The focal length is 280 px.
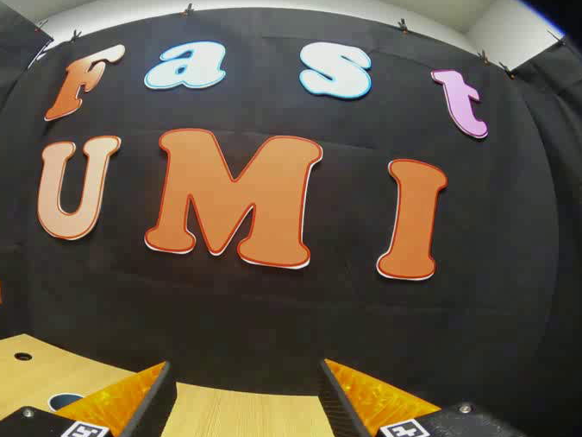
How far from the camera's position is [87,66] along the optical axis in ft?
2.17

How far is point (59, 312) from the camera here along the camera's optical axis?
1.848ft

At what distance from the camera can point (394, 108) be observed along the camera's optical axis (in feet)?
2.26

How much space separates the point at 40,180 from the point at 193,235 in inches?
23.95

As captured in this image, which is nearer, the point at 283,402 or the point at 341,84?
the point at 283,402

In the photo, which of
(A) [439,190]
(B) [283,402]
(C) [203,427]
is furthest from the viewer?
(A) [439,190]

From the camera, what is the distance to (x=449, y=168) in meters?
0.67

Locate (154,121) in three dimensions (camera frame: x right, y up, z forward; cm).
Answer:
(-35.6, 31.4, 64.7)

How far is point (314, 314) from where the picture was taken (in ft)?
1.99

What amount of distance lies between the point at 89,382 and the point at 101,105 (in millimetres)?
902

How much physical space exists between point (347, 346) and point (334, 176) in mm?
465

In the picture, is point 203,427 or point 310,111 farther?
point 310,111

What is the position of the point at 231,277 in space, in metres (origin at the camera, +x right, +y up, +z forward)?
(-0.134, -0.153, 0.607)

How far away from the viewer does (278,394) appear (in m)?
0.58

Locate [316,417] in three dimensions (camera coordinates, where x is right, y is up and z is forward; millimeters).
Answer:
(84, -509, 478)

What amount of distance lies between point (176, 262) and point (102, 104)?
62.2 centimetres

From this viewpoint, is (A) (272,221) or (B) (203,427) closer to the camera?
(B) (203,427)

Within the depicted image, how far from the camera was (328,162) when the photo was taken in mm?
649

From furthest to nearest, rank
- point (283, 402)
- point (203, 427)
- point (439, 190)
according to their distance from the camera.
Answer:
point (439, 190) > point (283, 402) > point (203, 427)

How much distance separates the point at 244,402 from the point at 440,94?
113.2 centimetres

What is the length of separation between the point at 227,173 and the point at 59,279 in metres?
0.61

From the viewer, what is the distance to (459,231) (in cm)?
64.8

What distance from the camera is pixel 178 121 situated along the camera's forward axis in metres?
0.65
